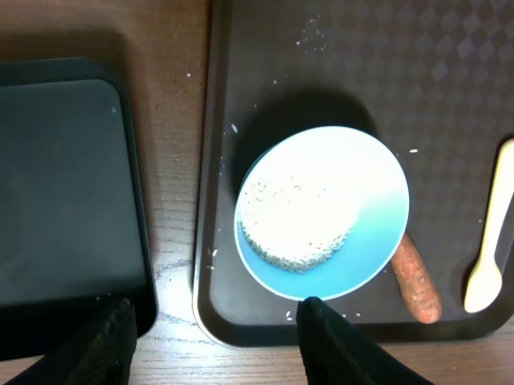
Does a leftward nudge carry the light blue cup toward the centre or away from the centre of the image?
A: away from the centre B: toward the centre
B: toward the centre
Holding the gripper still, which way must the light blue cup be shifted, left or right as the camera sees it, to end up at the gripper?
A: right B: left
B: left
